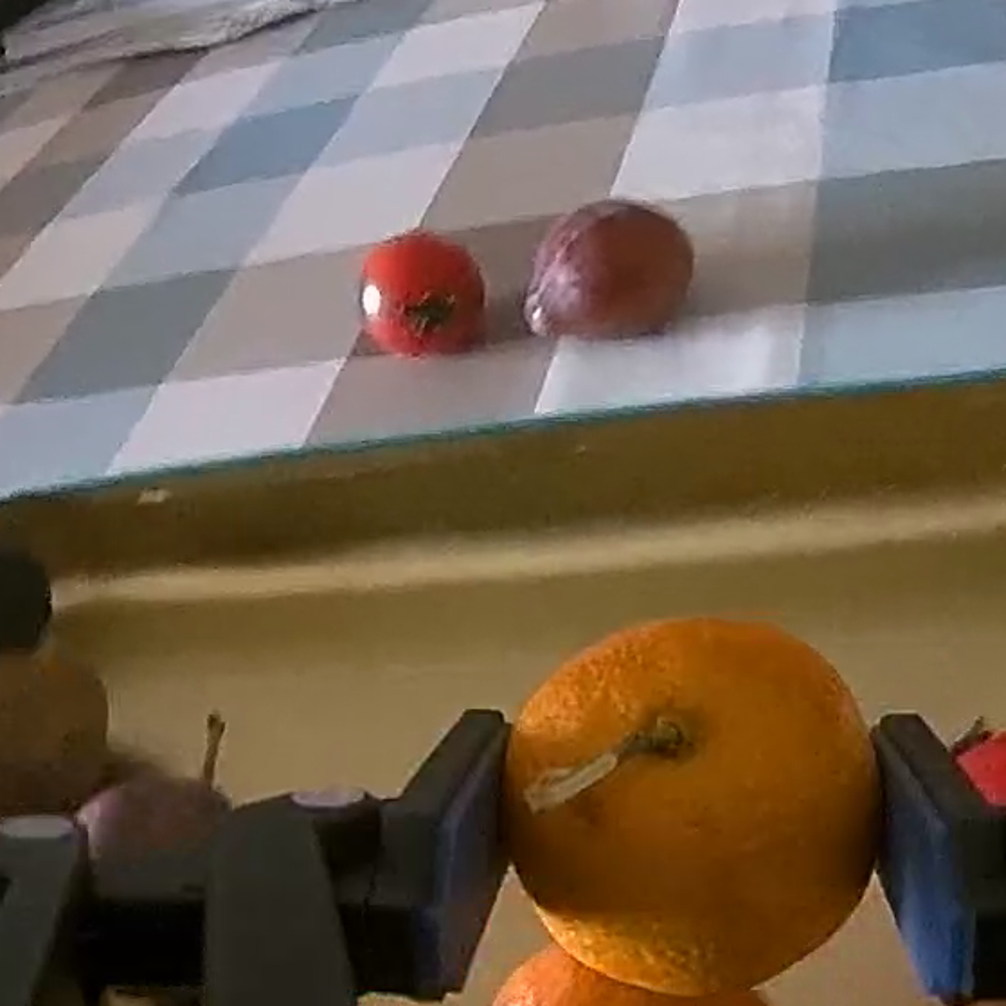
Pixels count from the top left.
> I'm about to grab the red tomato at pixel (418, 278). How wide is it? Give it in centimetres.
3 centimetres wide.
